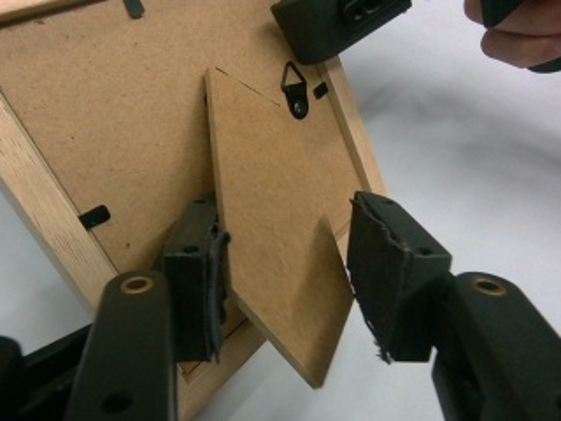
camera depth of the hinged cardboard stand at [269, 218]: 9.0 centimeters
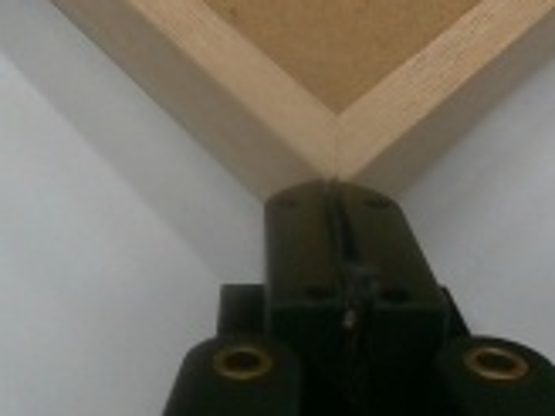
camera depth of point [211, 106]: 12.6 centimeters
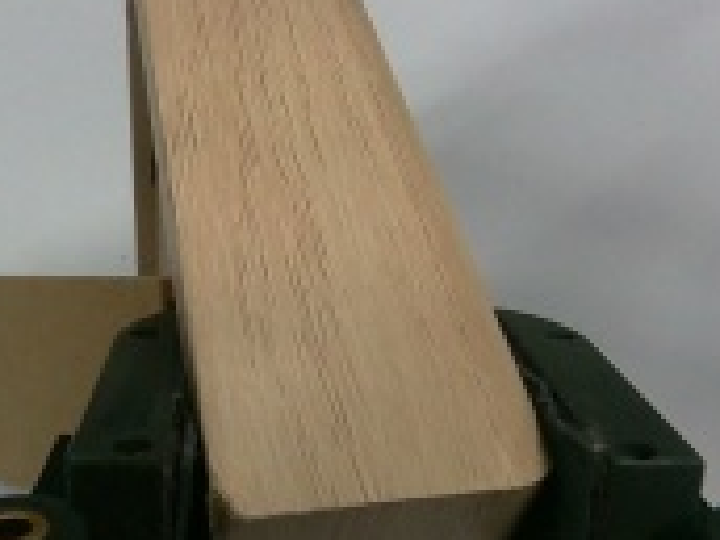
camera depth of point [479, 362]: 8.3 centimeters
